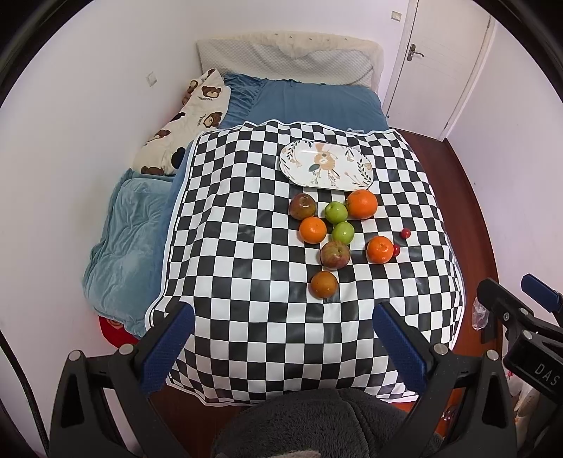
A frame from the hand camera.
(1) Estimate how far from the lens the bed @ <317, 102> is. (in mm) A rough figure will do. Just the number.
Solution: 1254
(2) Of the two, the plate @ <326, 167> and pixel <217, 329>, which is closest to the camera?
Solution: pixel <217, 329>
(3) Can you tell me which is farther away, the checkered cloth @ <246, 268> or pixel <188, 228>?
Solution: pixel <188, 228>
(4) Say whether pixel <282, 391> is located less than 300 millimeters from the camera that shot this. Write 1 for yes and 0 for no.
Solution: 0
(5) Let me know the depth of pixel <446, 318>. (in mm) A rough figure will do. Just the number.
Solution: 394
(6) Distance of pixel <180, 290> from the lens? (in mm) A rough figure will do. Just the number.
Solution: 408
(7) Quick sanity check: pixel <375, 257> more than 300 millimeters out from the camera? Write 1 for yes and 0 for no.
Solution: 1
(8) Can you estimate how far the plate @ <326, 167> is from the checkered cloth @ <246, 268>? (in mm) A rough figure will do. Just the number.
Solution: 345
